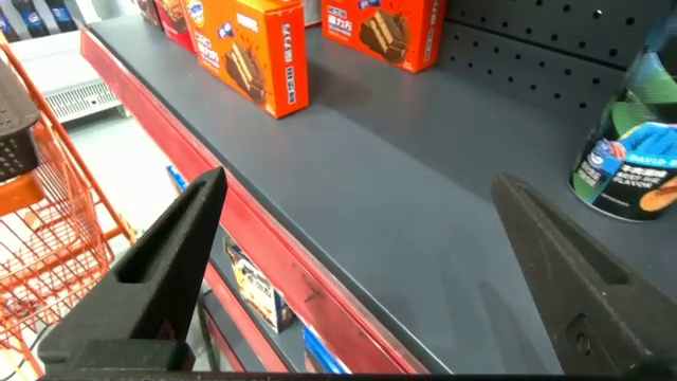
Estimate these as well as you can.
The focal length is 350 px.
From where the picture was taken, the point at [653, 104] is about 214mm away.
Measured from the camera, the point at [259, 323] is 600mm away.
Of the point at [225, 128] and the point at [504, 329], nearest the camera position is the point at [504, 329].
Out of the point at [281, 265] and the point at [580, 258], the one further from the camera is the point at [281, 265].
The point at [435, 315] has a depth from the camera of 200mm.
Between the point at [225, 128] and the point at [653, 104], the distance is 323mm.
